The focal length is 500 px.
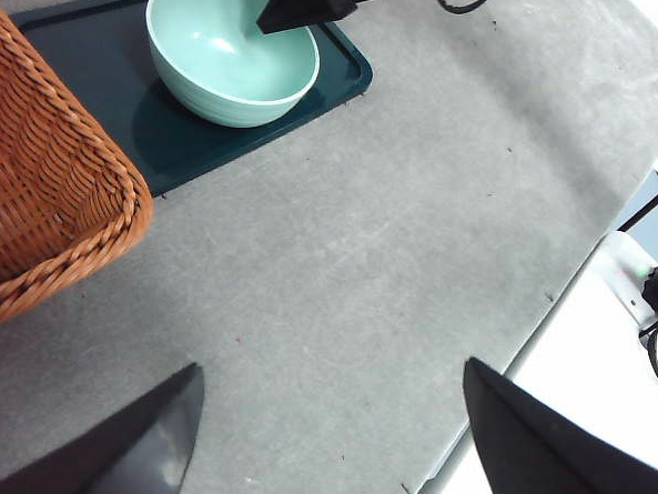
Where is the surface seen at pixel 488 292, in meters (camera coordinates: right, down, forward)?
(0.133, 0.038, 0.418)

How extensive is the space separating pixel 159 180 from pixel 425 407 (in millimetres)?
240

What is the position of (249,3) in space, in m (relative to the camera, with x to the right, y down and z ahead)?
(-0.062, -0.189, 0.397)

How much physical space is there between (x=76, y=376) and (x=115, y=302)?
0.047 meters

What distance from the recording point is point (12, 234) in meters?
0.288

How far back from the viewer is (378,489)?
312 mm

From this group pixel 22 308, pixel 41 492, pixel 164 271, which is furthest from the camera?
pixel 164 271

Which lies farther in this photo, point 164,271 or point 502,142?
point 502,142

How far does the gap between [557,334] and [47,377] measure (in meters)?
0.376

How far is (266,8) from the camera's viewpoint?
381 millimetres

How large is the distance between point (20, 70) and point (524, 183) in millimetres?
425

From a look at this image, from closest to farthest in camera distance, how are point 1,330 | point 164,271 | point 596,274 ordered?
point 1,330 < point 164,271 < point 596,274

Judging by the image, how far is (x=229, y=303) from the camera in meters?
0.328

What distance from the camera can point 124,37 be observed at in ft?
1.283

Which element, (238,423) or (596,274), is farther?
(596,274)

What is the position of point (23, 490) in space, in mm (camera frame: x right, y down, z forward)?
(-44, 35, 72)

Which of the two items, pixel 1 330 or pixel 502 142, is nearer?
pixel 1 330

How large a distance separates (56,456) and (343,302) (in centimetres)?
28.5

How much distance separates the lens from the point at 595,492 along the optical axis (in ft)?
0.226

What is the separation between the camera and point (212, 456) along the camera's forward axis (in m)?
0.285

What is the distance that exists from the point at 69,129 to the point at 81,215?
48 mm

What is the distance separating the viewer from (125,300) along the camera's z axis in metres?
0.305

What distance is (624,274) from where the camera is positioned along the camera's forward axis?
1.616ft
